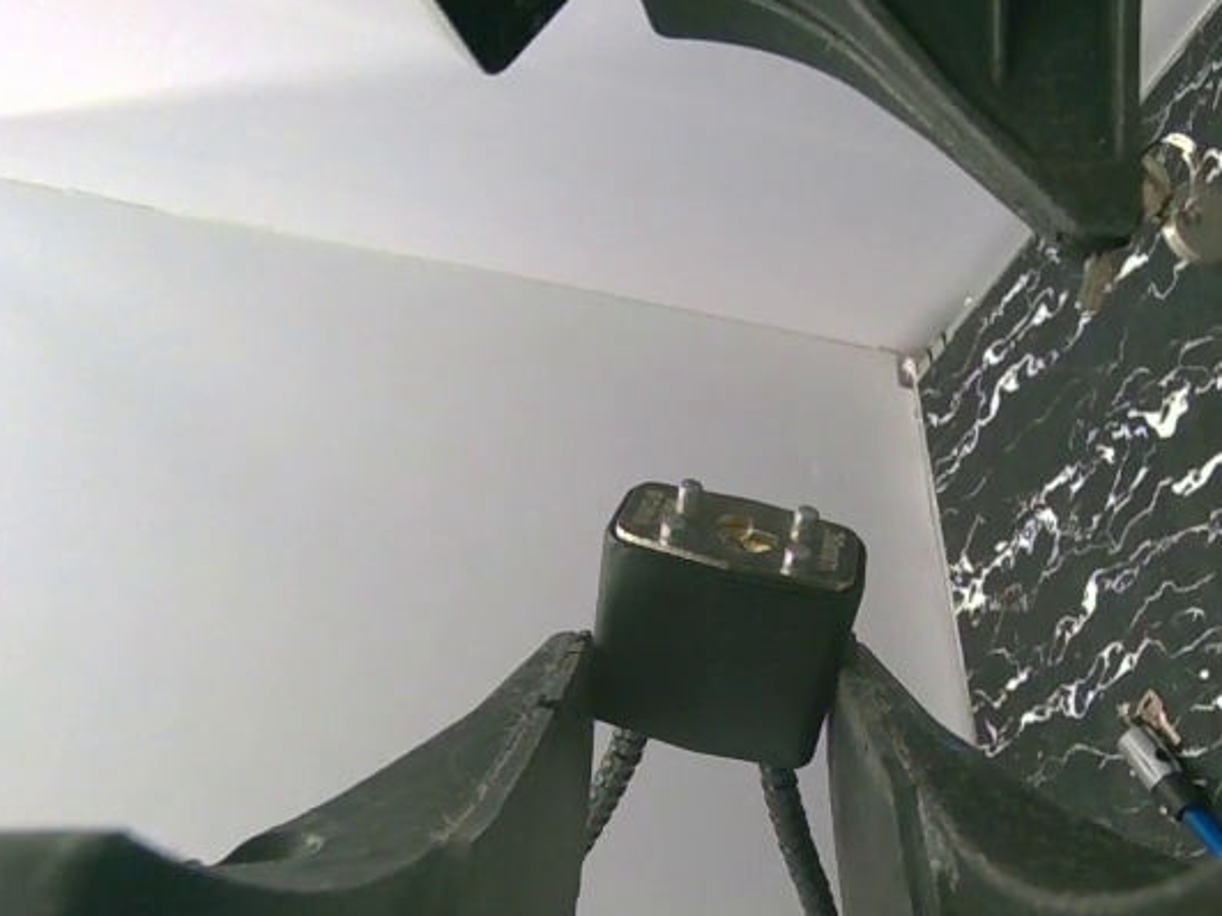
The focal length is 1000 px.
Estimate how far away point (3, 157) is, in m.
0.811
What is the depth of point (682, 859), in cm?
73.7
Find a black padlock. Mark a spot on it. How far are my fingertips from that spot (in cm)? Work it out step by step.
Where the fingertips would meet: at (709, 657), depth ≈ 14.9 cm
Black padlock: at (732, 574), depth ≈ 12.4 cm
Forward = object depth − fingertip depth = 12.4 − 14.9 = -2.5 cm
Right of the fingertips ≈ 0.3 cm
Down from the fingertips ≈ -1.3 cm
Straight-line distance = √(forward² + right² + down²) = √((-2.5)² + 0.3² + (-1.3)²) = 2.8 cm
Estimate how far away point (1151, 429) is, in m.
0.673
